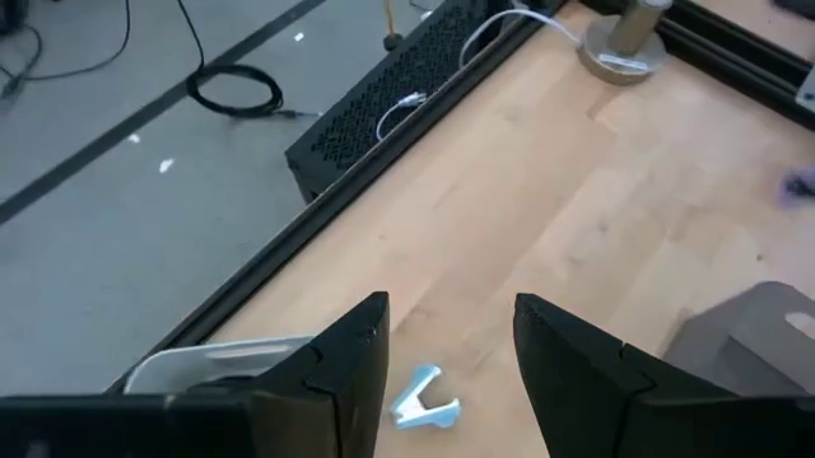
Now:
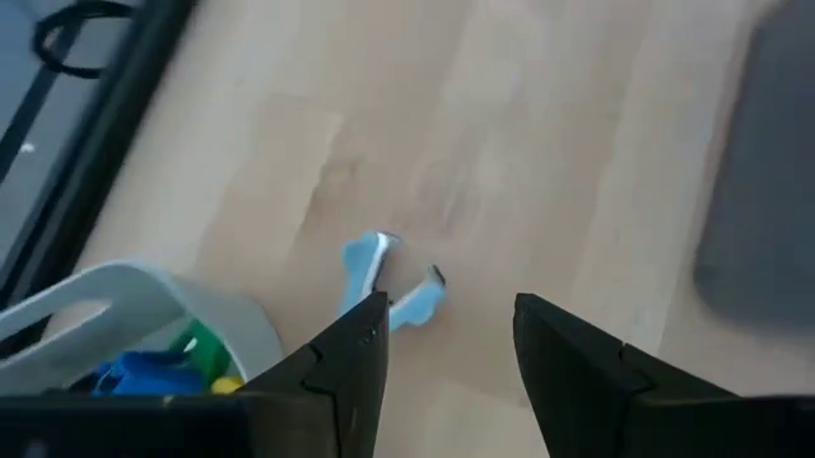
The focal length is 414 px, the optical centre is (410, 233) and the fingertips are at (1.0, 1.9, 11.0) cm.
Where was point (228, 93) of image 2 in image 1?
[372, 241]
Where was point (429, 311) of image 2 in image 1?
[451, 421]
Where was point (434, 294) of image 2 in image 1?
[457, 412]
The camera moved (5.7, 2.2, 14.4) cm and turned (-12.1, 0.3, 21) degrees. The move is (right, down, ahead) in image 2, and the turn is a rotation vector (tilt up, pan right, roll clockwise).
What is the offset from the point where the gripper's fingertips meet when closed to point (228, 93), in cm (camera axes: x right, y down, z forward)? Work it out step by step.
Same point in image 1: (372, 241)
Lens distortion: small
Without the rotation = (372, 241) rotated by (12.1, -0.3, -21) degrees = (359, 168)
Disparity in x = 359 - 228 = 131 px
Pixels from centre = 359 - 410 = -51 px
Depth = (focal length · move right - pixels from centre · move ahead) / disparity = (414 · 5.7 - (-51) · 14.4) / 131 = (2359.8 - (-734.4)) / 131 = 3094.2 / 131 = 23.6 cm
Right of the camera ≈ -10.5 cm
Down from the camera ≈ -8.1 cm
Offset = (right, down, depth) - fingertips = (-10.5, -8.1, 23.6) - (1.0, 1.9, 11.0) = (-11.5, -10.0, 12.6) cm
Is that point where the fingertips would close? no
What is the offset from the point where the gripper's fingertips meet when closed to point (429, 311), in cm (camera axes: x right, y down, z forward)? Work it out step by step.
Same point in image 1: (451, 421)
Lens distortion: small
Without the rotation = (451, 421) rotated by (12.1, -0.3, -21) degrees = (492, 301)
Disparity in x = 492 - 429 = 63 px
Pixels from centre = 492 - 410 = 82 px
Depth = (focal length · move right - pixels from centre · move ahead) / disparity = (414 · 5.7 - 82 · 14.4) / 63 = (2359.8 - 1180.8) / 63 = 1179 / 63 = 18.7 cm
Right of the camera = (x - centre x) · depth / focal length = (429 - 410) · 18.7 / 414 = 0.9 cm
Down from the camera = (y - centre y) · depth / focal length = (311 - 233) · 18.7 / 414 = 3.5 cm
Offset = (right, down, depth) - fingertips = (0.9, 3.5, 18.7) - (1.0, 1.9, 11.0) = (-0.1, 1.6, 7.7) cm
Is that point where the fingertips would close? no
